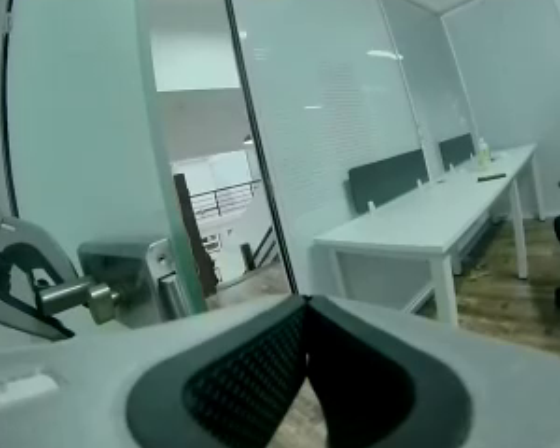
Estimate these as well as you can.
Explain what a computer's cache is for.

A cache keeps frequently used data close at hand so the computer can get to it faster.

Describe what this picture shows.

A gripper's dark fingers point toward a partly open glass door, with a long white table on a wood-look floor to the right and a railing visible through the opening.

Of the two, point column 497, row 71 and point column 443, row 198, which one is farther back?

point column 497, row 71

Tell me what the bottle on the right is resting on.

The bottle is on the long white table.

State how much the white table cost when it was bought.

I can't tell the table's price from the photo.

The white desk at column 428, row 224 vs point column 206, row 213, which is nearer the lens?

white desk at column 428, row 224

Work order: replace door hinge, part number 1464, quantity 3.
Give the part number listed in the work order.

1464

